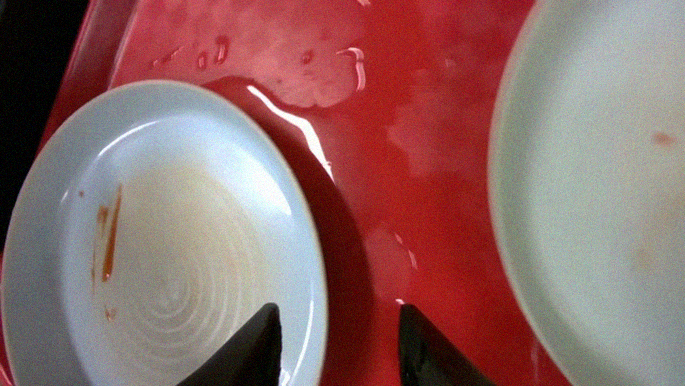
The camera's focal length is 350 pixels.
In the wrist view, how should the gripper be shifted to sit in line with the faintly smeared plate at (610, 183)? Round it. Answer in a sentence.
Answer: Shift 9 cm to the right and 3 cm up.
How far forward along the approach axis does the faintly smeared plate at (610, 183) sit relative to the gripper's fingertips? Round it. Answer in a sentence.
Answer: I'd say 3 cm.
